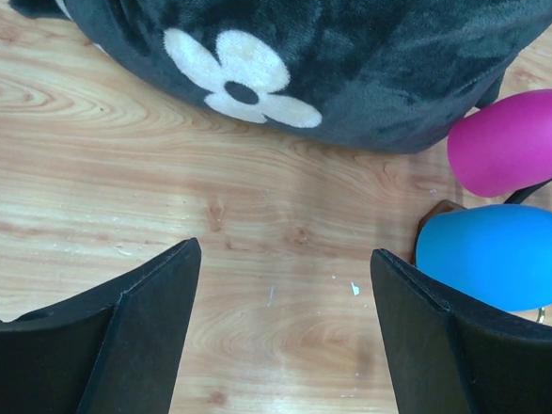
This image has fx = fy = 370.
How far into the scene is the spot located at 514,140, counting from the camera? approximately 11.1 in
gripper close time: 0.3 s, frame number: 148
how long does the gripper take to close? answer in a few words 0.3 s
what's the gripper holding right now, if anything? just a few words nothing, it's empty
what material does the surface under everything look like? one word wood
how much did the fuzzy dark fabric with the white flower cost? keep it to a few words can't tell from the photo
The point at 206,285 is it farther from camera than the point at 506,41? Return a boolean. true
